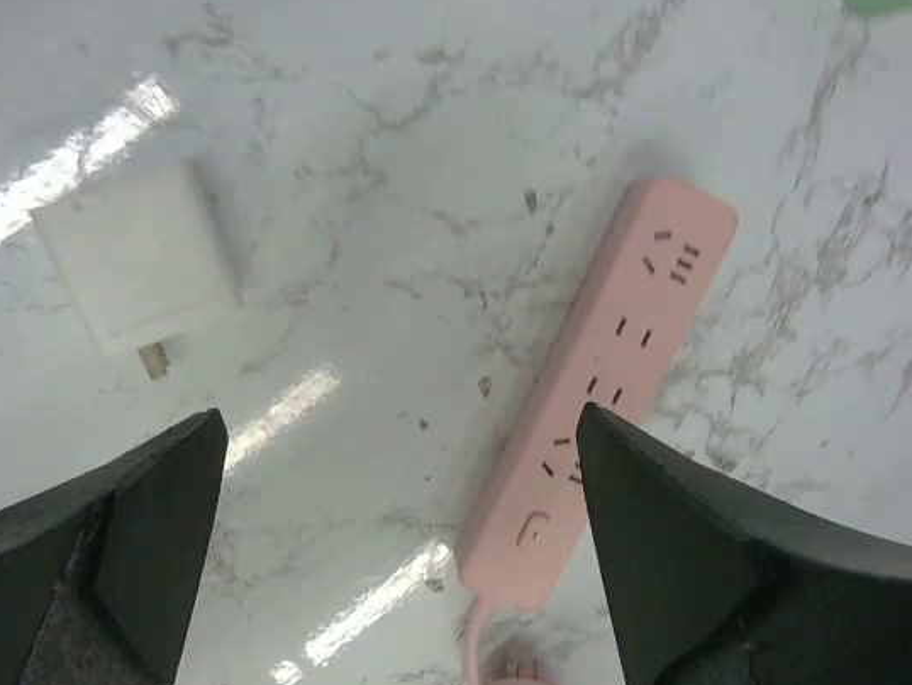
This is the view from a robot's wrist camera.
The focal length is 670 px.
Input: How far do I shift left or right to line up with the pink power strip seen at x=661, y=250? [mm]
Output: right by 110 millimeters
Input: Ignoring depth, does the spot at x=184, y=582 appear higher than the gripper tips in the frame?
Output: no
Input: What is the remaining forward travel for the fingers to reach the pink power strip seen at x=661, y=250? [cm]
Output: around 12.8 centimeters
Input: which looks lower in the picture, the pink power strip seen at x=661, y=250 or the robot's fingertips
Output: the robot's fingertips
